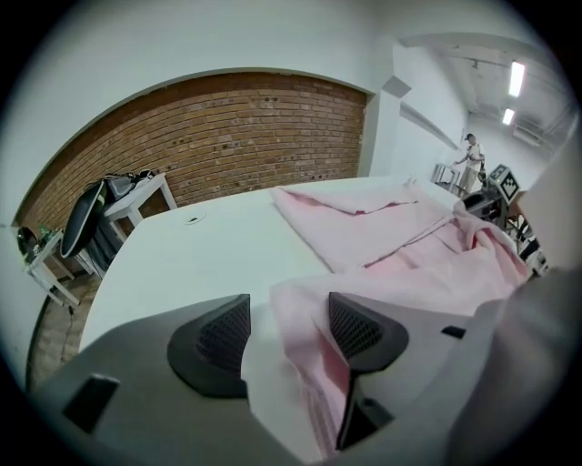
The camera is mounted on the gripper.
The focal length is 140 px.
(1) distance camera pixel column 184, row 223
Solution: approx. 24.9 centimeters
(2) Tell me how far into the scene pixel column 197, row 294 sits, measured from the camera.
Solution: approx. 13.4 centimeters
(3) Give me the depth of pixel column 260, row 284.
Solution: approx. 14.8 centimeters
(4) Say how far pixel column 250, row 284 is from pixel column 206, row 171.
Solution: approx. 122.6 centimeters
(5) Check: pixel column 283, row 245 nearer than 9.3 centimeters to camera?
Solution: no
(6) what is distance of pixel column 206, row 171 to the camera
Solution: approx. 101.5 centimeters
